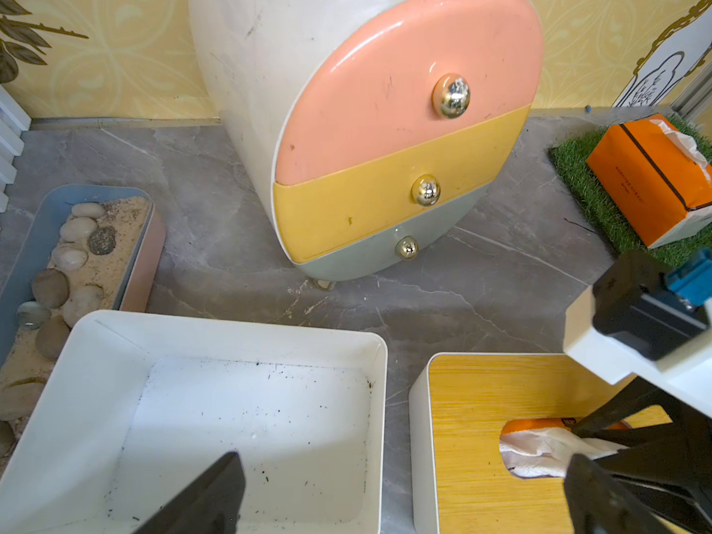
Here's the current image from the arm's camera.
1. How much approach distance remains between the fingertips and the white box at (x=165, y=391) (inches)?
6 inches
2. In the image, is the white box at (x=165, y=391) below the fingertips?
no
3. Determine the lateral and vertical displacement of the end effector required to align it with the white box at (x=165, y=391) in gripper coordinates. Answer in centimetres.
left: 21 centimetres, then down: 12 centimetres
